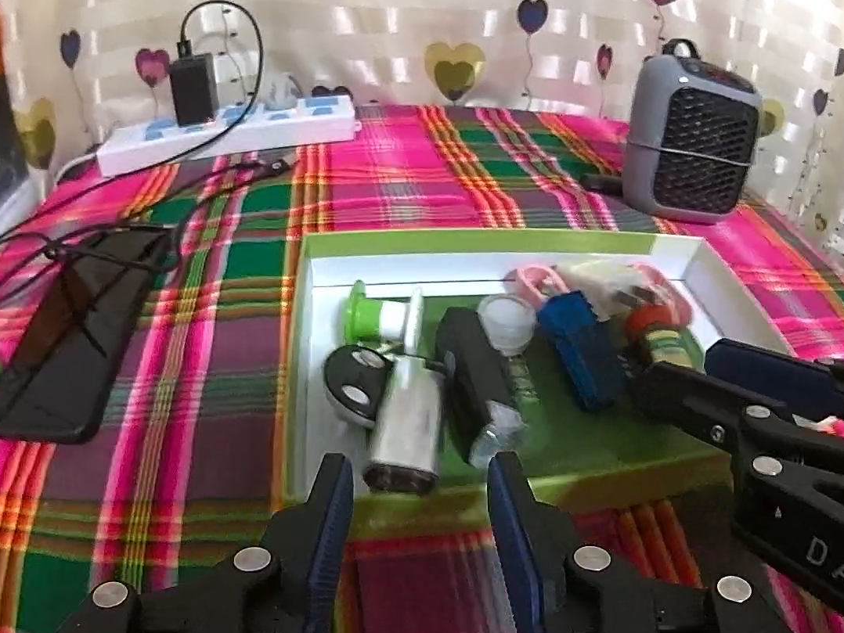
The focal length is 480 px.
Q1. For someone looking through this camera's viewfinder, is the white power strip on their right or left?
A1. Left

Q2. Should I tell a person facing the camera to turn to their right from the silver metal block at 409,429 to find the white power strip?
A2. Yes

Q3. If pixel rows were numbered from the bottom of the photo upward, which of the white power strip or the black phone would sit on a lower-numbered row?
A3. The black phone

Q4. Would the white power strip need a longer hook than the black phone to pull it in to the camera?
A4. Yes

Q5. A time-of-flight sensor at the camera times light round trips. Which gives the shorter round trip: the white power strip or the silver metal block at 409,429?
A5. The silver metal block

Q6. Would the black phone be on the right or left hand side of a person looking over the camera's shoulder?
A6. Left

